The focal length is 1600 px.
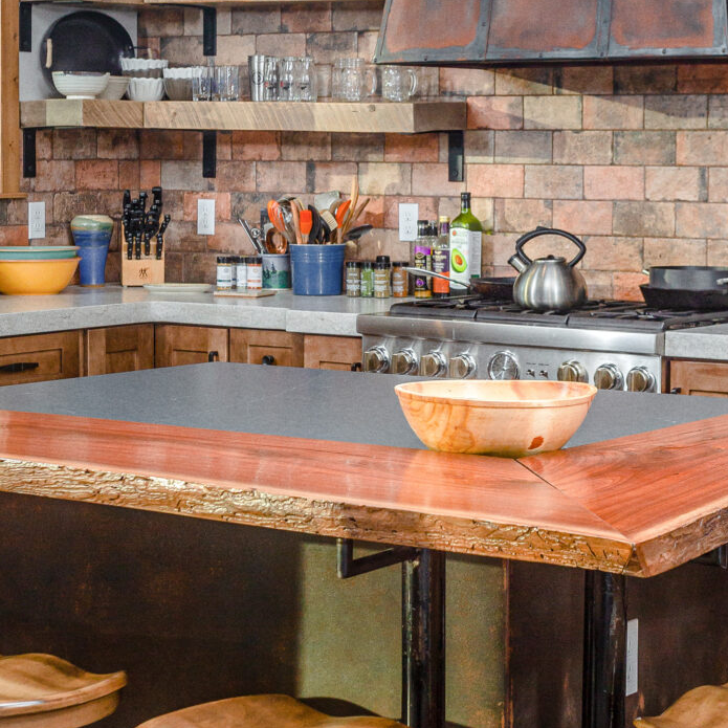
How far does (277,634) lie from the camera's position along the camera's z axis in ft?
7.85

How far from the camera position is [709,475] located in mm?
2014

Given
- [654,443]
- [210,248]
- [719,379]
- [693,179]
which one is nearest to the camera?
[654,443]

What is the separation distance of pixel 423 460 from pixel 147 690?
0.70m

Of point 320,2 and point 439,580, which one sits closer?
point 439,580

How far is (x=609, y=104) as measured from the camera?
522 centimetres

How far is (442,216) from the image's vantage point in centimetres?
561

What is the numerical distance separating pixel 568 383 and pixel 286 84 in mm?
3478

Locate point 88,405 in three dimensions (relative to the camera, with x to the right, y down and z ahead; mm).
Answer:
(-491, 75, 2846)

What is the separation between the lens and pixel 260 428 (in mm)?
2554

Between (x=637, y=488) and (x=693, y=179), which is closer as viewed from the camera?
(x=637, y=488)

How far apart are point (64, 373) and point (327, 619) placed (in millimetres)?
2740

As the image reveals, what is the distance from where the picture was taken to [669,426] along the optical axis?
2570 mm

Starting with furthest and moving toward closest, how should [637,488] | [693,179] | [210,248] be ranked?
1. [210,248]
2. [693,179]
3. [637,488]

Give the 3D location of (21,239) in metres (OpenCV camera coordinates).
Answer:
(-1.23, -0.45, 5.77)

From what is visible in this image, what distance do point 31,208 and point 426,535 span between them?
14.1 ft

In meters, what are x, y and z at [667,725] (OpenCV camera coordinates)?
(0.38, 0.45, 1.99)

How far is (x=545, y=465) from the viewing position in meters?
2.08

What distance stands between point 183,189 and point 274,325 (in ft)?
4.29

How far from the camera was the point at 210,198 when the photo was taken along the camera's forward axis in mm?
6099

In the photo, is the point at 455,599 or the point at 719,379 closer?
the point at 455,599

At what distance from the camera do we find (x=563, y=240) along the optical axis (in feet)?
17.6

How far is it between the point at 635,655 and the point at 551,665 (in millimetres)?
188
